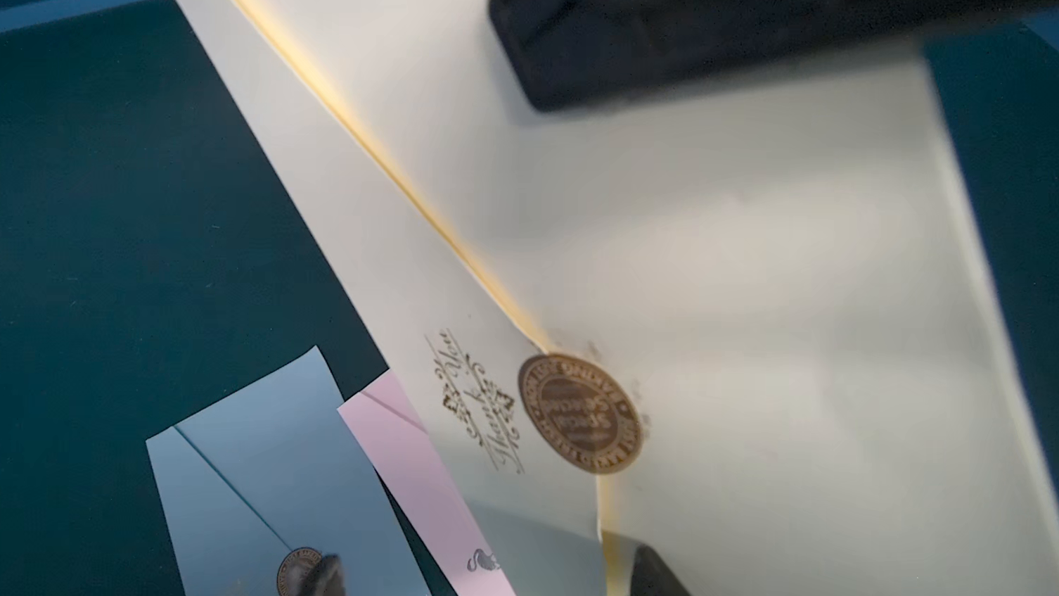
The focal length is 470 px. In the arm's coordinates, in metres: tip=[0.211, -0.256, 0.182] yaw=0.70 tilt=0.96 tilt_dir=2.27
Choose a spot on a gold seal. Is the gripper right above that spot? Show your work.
Gold seal: pixel (574, 420)
Spot straight below the gripper: (487, 563)
Offset right in the image ≈ 0.016 m
Offset up in the image ≈ 0.022 m
Image right, in the arm's axes = (cos(yaw), sin(yaw)) = (cos(0.70), sin(0.70)) = (0.765, 0.644)
Image up, in the arm's axes = (-sin(yaw), cos(yaw)) = (-0.644, 0.765)
Move = offset right × image right + offset up × image up = 0.016 × (0.765, 0.644) + 0.022 × (-0.644, 0.765) = (-0.002, 0.027) m
Target = tip + move = (0.211, -0.256) + (-0.002, 0.027) = (0.209, -0.229) m
Distance to move = √((-0.002)² + 0.027²) = 0.027 m
Lined up (within 0.02 m)? 0.027 ≥ 0.02, so no
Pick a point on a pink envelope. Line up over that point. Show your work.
Pink envelope: pixel (377, 411)
Spot straight below the gripper: (487, 563)
Offset right in the image ≈ -0.066 m
Offset up in the image ≈ 0.075 m
Image right, in the arm's axes = (cos(yaw), sin(yaw)) = (cos(0.70), sin(0.70)) = (0.765, 0.644)
Image up, in the arm's axes = (-sin(yaw), cos(yaw)) = (-0.644, 0.765)
Move = offset right × image right + offset up × image up = -0.066 × (0.765, 0.644) + 0.075 × (-0.644, 0.765) = (-0.099, 0.015) m
Target = tip + move = (0.211, -0.256) + (-0.099, 0.015) = (0.112, -0.241) m
Distance to move = √((-0.099)² + 0.015²) = 0.100 m
Lined up already (within 0.02 m)? 0.100 ≥ 0.02, so no
